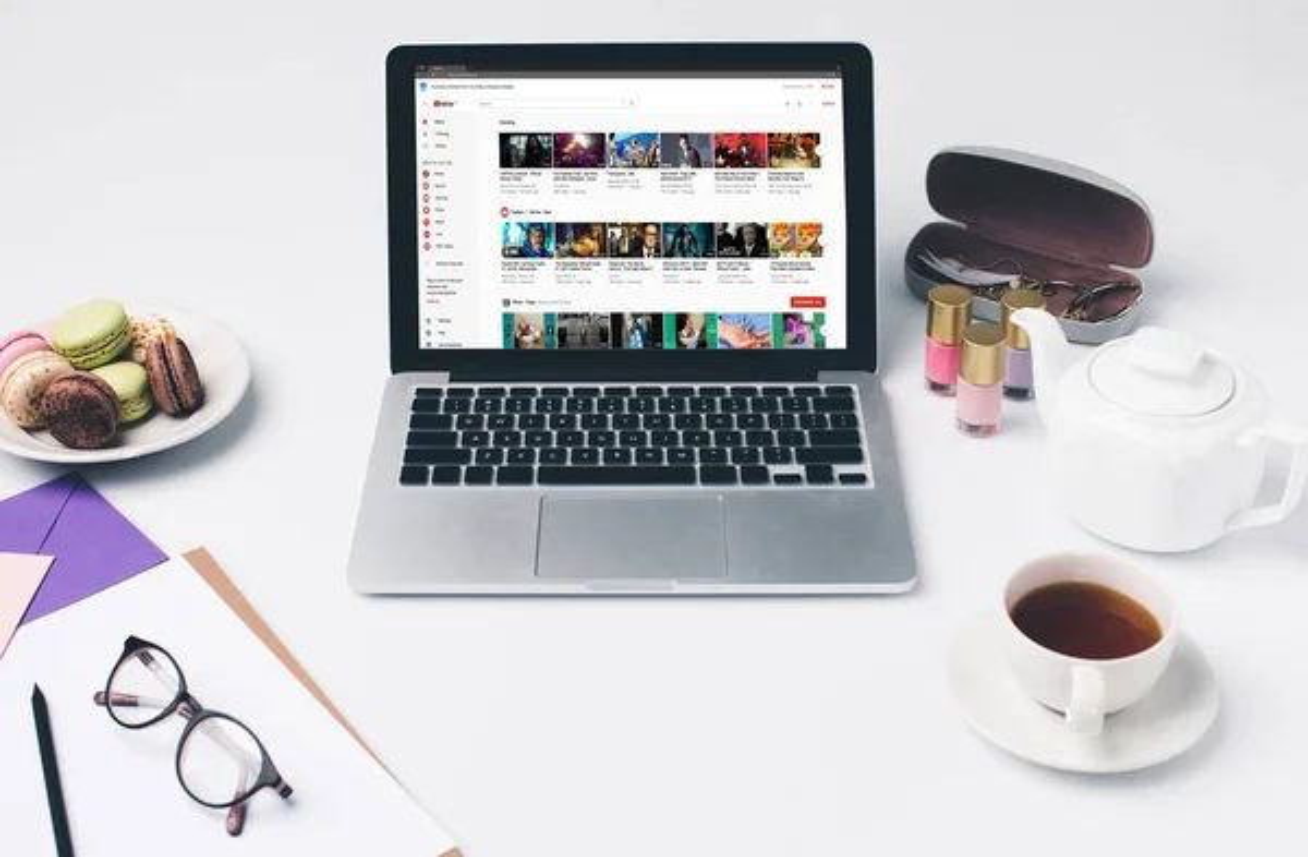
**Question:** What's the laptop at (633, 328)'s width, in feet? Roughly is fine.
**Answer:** 1 ft

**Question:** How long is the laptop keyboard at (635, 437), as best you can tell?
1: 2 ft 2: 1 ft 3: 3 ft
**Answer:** 2: 1 ft

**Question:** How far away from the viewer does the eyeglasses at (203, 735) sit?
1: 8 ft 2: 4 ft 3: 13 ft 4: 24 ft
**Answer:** 2: 4 ft

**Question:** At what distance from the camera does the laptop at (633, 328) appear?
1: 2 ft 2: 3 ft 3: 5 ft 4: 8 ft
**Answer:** 3: 5 ft

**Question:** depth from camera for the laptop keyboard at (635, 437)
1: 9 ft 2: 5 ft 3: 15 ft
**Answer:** 2: 5 ft

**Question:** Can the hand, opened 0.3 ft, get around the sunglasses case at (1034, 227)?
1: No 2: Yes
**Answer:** 1: No

